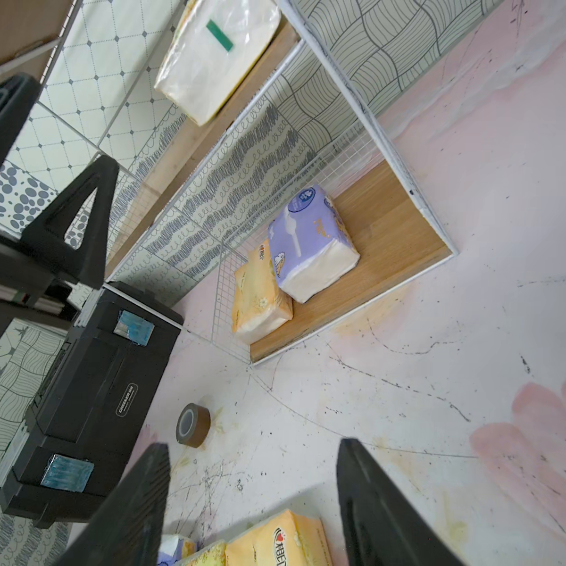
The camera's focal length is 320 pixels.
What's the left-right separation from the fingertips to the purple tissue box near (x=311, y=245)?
right by 72 mm
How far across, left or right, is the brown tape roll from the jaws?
left by 88 mm
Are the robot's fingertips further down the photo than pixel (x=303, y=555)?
no
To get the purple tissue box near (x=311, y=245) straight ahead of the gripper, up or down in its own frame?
down
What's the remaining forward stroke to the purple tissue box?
300 mm
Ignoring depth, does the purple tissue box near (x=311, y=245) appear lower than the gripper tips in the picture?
no
